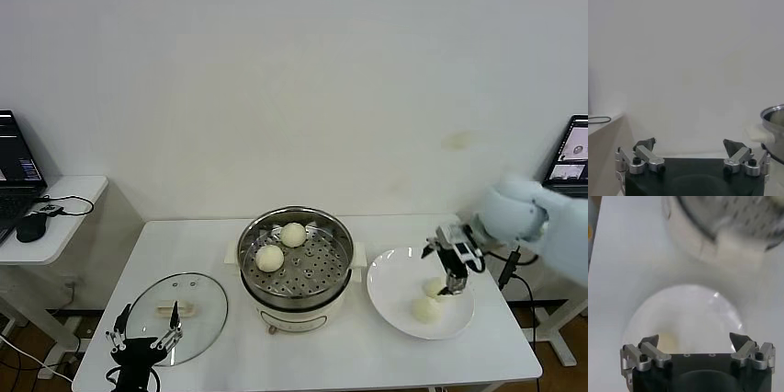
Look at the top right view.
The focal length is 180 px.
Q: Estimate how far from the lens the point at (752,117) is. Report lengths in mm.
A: 706 mm
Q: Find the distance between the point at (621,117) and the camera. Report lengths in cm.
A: 76.9 cm
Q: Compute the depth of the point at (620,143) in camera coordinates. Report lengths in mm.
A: 784 mm
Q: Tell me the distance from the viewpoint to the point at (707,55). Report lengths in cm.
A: 69.8 cm
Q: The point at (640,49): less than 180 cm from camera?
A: yes
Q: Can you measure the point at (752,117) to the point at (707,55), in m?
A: 0.305 m
